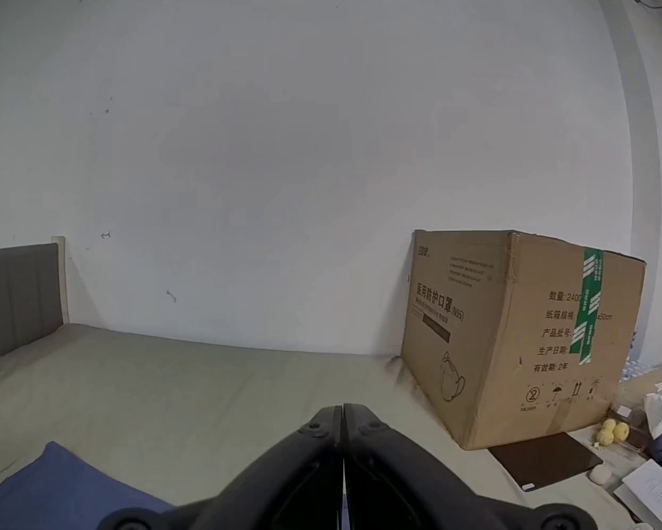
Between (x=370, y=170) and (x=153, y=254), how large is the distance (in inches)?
35.27

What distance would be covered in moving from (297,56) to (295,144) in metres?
0.387

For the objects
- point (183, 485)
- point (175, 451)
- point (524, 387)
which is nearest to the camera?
point (183, 485)

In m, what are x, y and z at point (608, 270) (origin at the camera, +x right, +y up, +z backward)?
(0.667, -0.004, -0.523)

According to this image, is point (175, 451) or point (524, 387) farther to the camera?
point (524, 387)

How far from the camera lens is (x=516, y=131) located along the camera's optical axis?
3.534 ft

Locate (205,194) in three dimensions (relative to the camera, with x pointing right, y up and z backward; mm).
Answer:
(-471, 266, -1053)

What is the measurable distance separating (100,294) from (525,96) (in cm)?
207.6

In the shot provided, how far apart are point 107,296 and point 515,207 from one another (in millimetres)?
1779

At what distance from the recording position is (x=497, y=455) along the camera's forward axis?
51.7cm

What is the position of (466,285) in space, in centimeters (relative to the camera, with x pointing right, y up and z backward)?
(32.9, -4.8, -68.5)

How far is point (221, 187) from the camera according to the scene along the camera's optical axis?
3.458 feet

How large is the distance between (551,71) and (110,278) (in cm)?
227.0

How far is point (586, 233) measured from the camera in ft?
3.743

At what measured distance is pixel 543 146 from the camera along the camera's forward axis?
108.6 cm

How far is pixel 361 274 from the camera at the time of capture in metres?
1.119

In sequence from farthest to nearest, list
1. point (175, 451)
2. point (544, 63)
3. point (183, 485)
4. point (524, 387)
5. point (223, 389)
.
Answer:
1. point (544, 63)
2. point (223, 389)
3. point (524, 387)
4. point (175, 451)
5. point (183, 485)

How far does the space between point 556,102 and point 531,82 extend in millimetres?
169

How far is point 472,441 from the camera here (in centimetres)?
55.2

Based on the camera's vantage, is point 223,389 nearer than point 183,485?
No

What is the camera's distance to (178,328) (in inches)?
43.04

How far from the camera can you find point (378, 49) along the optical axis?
1023 mm

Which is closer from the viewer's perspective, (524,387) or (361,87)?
(524,387)
